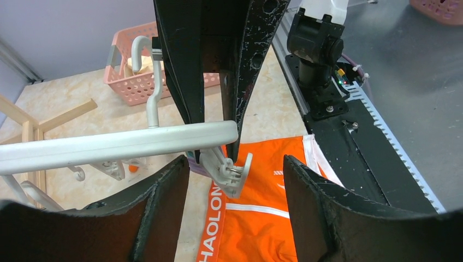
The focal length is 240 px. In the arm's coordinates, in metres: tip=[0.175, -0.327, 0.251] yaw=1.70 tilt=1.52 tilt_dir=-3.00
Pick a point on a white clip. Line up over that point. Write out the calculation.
White clip: pixel (229, 174)
Where the gripper would land: (235, 161)
Offset right in the image: about -0.005 m
Offset up in the image: about -0.007 m
Image right, in the arm's axes = (cos(yaw), sin(yaw)) = (cos(1.70), sin(1.70)) = (-0.129, 0.992)
Image up, in the arm's axes = (-sin(yaw), cos(yaw)) = (-0.992, -0.129)
Move = offset right * image right + offset up * image up = -0.005 * (-0.129, 0.992) + (-0.007) * (-0.992, -0.129) = (0.008, -0.004) m
Goal = tip + move = (0.175, -0.327) + (0.008, -0.004) = (0.183, -0.331) m
Length of the move = sqrt(0.008^2 + (-0.004)^2) = 0.009 m
Lined up before moving (within 0.02 m)? 0.009 < 0.02, so yes
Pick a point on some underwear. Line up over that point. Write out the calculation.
Underwear: pixel (248, 231)
Where the gripper would land: (235, 161)
Offset right in the image: about -0.033 m (measured parallel to the ground, though from here the point appears right of the landing spot)
Offset up in the image: about 0.015 m (measured parallel to the ground, though from here the point appears below the landing spot)
Image right, in the arm's axes = (cos(yaw), sin(yaw)) = (cos(1.70), sin(1.70)) = (-0.129, 0.992)
Image up, in the arm's axes = (-sin(yaw), cos(yaw)) = (-0.992, -0.129)
Move = offset right * image right + offset up * image up = -0.033 * (-0.129, 0.992) + 0.015 * (-0.992, -0.129) = (-0.011, -0.035) m
Goal = tip + move = (0.175, -0.327) + (-0.011, -0.035) = (0.164, -0.362) m
Length of the move = sqrt((-0.011)^2 + (-0.035)^2) = 0.037 m
Lined up before moving (within 0.02 m)? 0.037 >= 0.02, so no
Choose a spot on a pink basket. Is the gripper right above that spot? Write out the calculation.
Pink basket: pixel (134, 87)
Where the gripper would land: (235, 161)
Offset right in the image: about -0.263 m
Offset up in the image: about 0.305 m
Image right, in the arm's axes = (cos(yaw), sin(yaw)) = (cos(1.70), sin(1.70)) = (-0.129, 0.992)
Image up, in the arm's axes = (-sin(yaw), cos(yaw)) = (-0.992, -0.129)
Move = offset right * image right + offset up * image up = -0.263 * (-0.129, 0.992) + 0.305 * (-0.992, -0.129) = (-0.269, -0.300) m
Goal = tip + move = (0.175, -0.327) + (-0.269, -0.300) = (-0.094, -0.627) m
Length of the move = sqrt((-0.269)^2 + (-0.300)^2) = 0.403 m
Lined up (within 0.02 m)? 0.403 >= 0.02, so no
